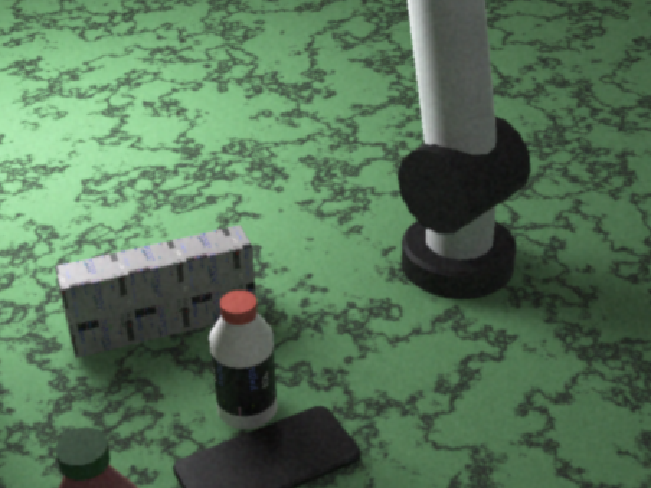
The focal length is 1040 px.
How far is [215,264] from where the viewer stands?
97.6 centimetres

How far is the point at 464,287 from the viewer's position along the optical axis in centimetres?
102.9

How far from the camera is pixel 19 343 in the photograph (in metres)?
0.997

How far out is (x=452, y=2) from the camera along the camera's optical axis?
35.86 inches

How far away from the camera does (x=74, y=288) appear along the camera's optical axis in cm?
93.3

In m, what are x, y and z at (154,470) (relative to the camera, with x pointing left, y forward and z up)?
(0.143, 0.861, -0.190)

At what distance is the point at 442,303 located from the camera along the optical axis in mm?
1039

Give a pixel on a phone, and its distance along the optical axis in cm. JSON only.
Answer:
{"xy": [265, 462], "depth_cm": 85.6}

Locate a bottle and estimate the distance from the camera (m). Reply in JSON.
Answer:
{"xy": [244, 363], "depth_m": 0.856}

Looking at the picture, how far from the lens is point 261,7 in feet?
5.442

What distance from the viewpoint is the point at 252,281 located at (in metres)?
1.004

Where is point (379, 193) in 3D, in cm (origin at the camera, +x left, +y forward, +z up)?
(-6.2, 120.6, 5.8)

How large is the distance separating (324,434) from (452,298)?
23.0 centimetres

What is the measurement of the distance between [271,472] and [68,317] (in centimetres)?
24.9
